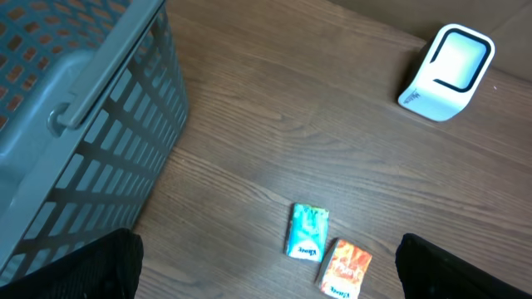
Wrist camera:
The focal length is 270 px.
the grey slatted basket-the pale green printed packet closer to camera: the grey slatted basket
the pale green printed packet breadth: 5.3cm
camera-to-white barcode scanner distance: 40.8cm
estimated width of the white barcode scanner: 9.1cm
